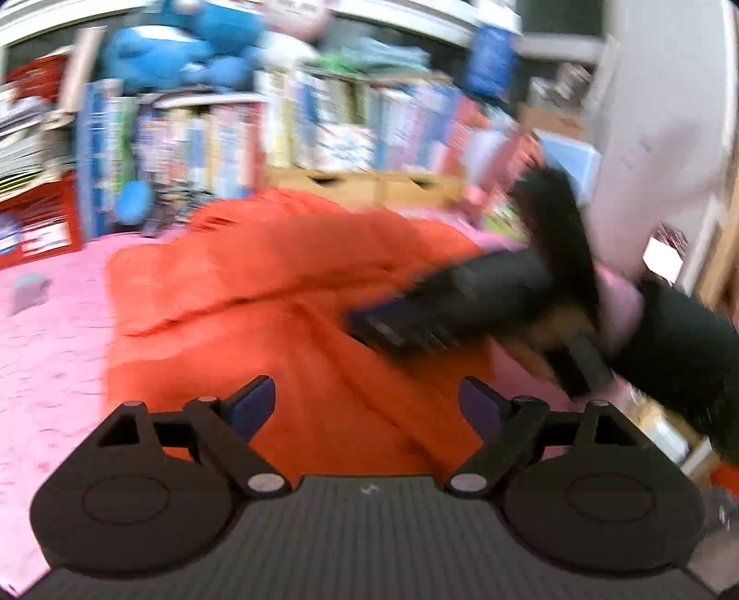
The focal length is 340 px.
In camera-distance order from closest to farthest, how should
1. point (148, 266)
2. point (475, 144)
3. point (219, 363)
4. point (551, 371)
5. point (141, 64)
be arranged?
point (551, 371), point (219, 363), point (148, 266), point (141, 64), point (475, 144)

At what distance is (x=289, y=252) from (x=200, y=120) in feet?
1.28

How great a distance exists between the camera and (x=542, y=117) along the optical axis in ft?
2.25

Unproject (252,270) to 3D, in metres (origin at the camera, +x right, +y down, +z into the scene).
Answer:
(-0.110, -0.026, 0.312)

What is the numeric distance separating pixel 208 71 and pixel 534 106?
29.84 inches

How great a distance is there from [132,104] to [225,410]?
0.59 m

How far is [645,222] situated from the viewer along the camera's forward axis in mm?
550

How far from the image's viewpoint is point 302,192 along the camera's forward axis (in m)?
0.60

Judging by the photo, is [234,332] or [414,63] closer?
[234,332]

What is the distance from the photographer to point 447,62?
32.01 inches

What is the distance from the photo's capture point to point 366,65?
628 mm

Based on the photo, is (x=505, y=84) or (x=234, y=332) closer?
(x=234, y=332)

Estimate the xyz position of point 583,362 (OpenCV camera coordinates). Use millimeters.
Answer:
(149, 44, 203)

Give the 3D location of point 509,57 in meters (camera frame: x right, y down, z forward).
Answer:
(0.344, -0.592, 0.641)

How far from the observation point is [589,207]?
0.67 meters

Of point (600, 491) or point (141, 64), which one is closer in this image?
point (600, 491)

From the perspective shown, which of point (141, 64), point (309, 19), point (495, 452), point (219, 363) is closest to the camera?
point (495, 452)

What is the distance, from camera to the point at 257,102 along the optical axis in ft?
1.69

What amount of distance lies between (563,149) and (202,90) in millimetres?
779

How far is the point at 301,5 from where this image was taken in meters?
0.50

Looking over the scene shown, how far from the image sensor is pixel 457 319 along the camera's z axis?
8.07 inches

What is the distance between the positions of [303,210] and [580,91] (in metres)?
0.71

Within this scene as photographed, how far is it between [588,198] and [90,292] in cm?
95.4
